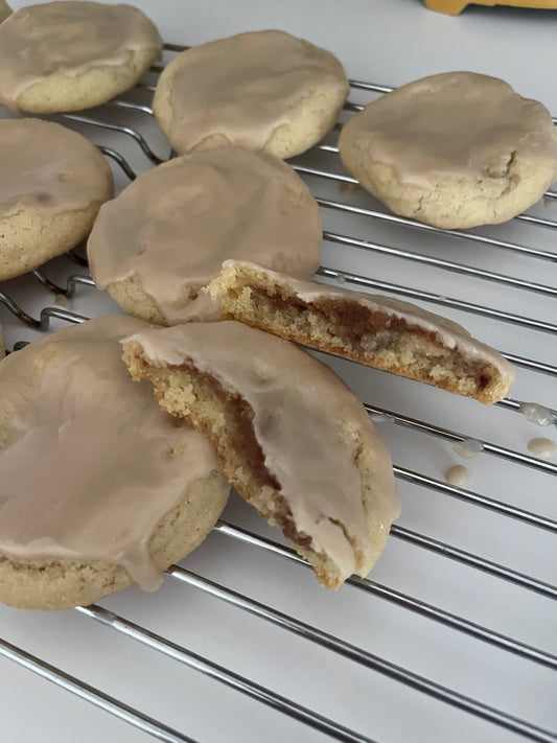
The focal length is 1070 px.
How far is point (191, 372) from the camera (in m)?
0.247
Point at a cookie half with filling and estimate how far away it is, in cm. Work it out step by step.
Position in the image: (363, 329)
Endpoints: (212, 281), (513, 379)
Span in pixels = √((513 − 212)² + (379 − 281)²) = 317 px
Actual span ≈ 7.5 cm
Depth = focal length × actual span ÷ span in pixels = 1070 × 7.5 ÷ 317 = 25.3 cm
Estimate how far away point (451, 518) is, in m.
0.253
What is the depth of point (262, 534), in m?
0.252
